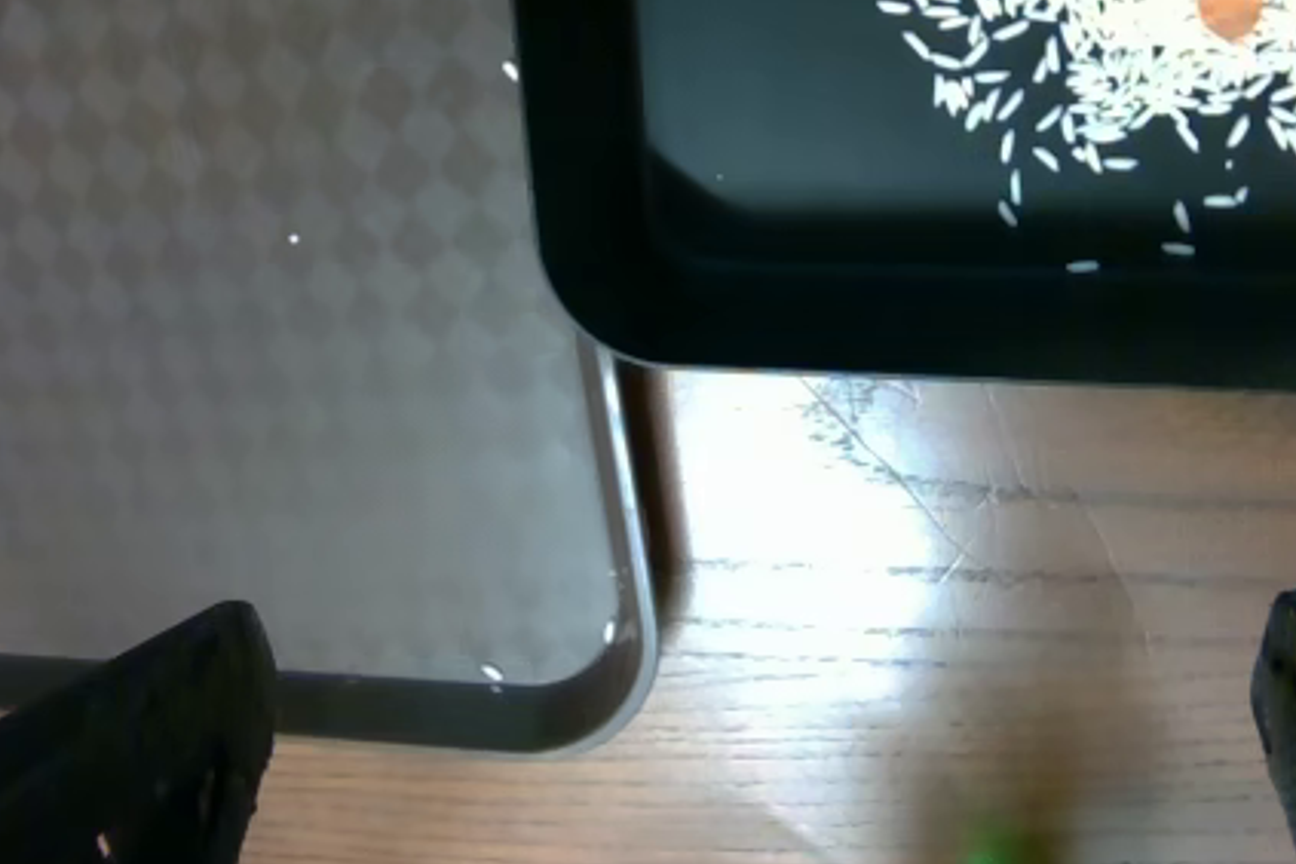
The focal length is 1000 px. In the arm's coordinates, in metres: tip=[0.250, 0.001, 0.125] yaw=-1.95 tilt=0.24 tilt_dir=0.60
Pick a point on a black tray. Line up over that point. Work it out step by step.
Black tray: pixel (770, 231)
Spot straight below the gripper: (863, 324)
Gap right in the image: about -0.024 m
Gap up in the image: about 0.014 m
Image right, in the arm's axes = (cos(yaw), sin(yaw)) = (cos(-1.95), sin(-1.95)) = (-0.370, -0.929)
Image up, in the arm's axes = (-sin(yaw), cos(yaw)) = (0.929, -0.370)
Move = gap right * image right + gap up * image up = -0.024 * (-0.370, -0.929) + 0.014 * (0.929, -0.370) = (0.022, 0.017) m
New position = tip + move = (0.250, 0.001) + (0.022, 0.017) = (0.272, 0.018) m
Length of the move = sqrt(0.022^2 + 0.017^2) = 0.028 m
Already lined up (within 0.02 m)? 0.028 >= 0.02, so no
